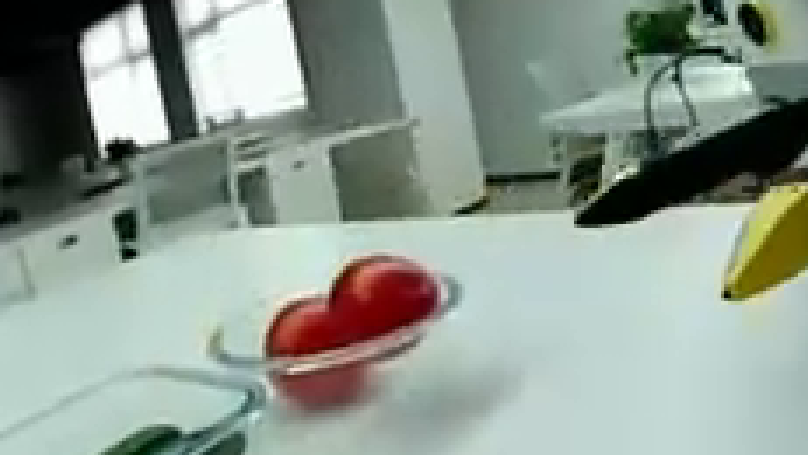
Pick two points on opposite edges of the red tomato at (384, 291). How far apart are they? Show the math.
True size: about 6.3 cm
Edges: (336, 308), (432, 276)
Apparent size = sqrt((432 - 336)^2 + (308 - 276)^2) = 101 px
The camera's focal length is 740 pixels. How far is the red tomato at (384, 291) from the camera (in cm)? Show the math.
Depth = focal length * true size / apparent size = 740 * 6.3 / 101 = 46.2 cm
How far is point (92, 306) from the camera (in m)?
0.973
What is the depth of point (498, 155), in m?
5.209
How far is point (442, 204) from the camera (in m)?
4.504
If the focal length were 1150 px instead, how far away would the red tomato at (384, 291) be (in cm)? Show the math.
Depth = focal length * true size / apparent size = 1150 * 6.3 / 101 = 71.7 cm
